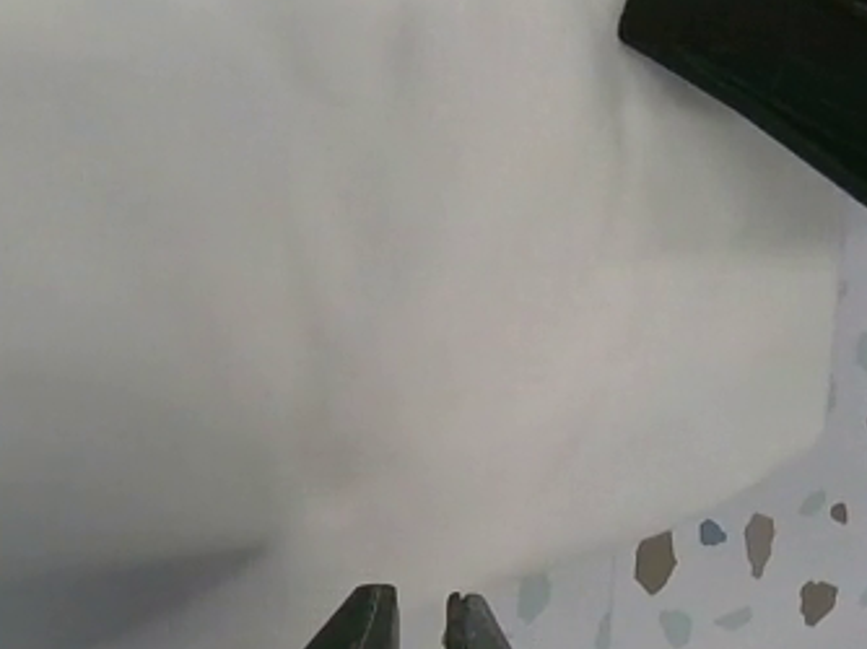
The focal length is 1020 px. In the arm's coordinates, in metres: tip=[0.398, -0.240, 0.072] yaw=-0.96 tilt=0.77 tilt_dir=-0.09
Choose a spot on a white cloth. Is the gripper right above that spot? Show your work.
White cloth: pixel (175, 224)
Going straight down, the gripper lands at: (276, 499)
Error right in the image ≈ -0.018 m
Error up in the image ≈ 0.051 m
Image right, in the arm's axes = (cos(yaw), sin(yaw)) = (cos(-0.96), sin(-0.96)) = (0.574, -0.819)
Image up, in the arm's axes = (-sin(yaw), cos(yaw)) = (0.819, 0.574)
Move = error right · image right + error up · image up = -0.018 · (0.574, -0.819) + 0.051 · (0.819, 0.574) = (0.031, 0.044) m
New position = tip + move = (0.398, -0.240) + (0.031, 0.044) = (0.429, -0.196) m
Length of the move = √(0.031² + 0.044²) = 0.054 m
Lined up (within 0.02 m)? 0.054 ≥ 0.02, so no
